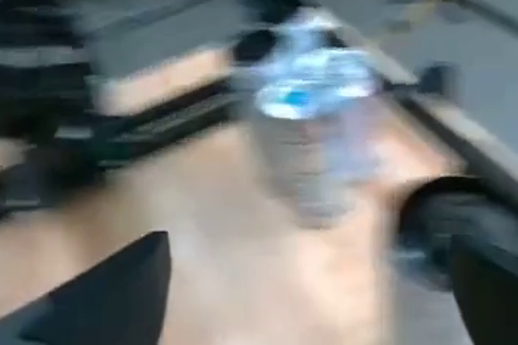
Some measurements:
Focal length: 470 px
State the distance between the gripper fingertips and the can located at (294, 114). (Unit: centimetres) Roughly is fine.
Close to 25 centimeters.
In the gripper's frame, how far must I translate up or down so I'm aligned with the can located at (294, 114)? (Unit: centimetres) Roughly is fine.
Move the gripper 3 centimeters down.
